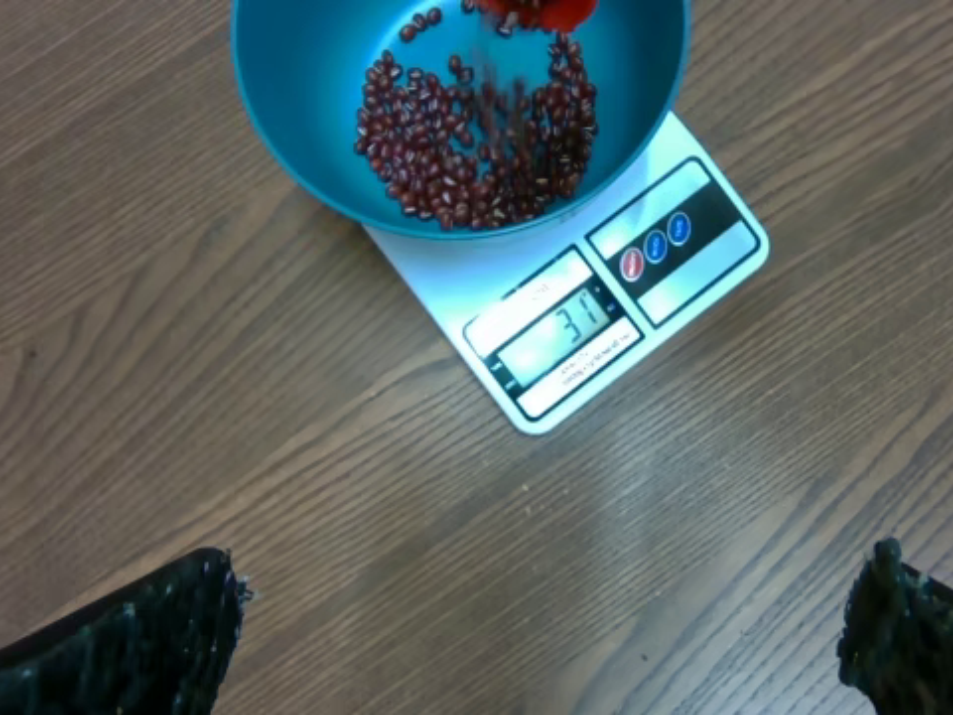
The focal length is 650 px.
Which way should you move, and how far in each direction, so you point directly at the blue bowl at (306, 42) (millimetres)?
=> 104 to the left, 73 up
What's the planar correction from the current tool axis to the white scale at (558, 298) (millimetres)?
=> 2 to the right, 36 down
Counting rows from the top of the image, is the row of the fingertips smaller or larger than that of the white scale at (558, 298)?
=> larger
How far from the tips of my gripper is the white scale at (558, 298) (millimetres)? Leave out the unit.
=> 217
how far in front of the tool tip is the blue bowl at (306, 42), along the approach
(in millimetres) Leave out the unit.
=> 229
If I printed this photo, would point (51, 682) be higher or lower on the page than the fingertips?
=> lower
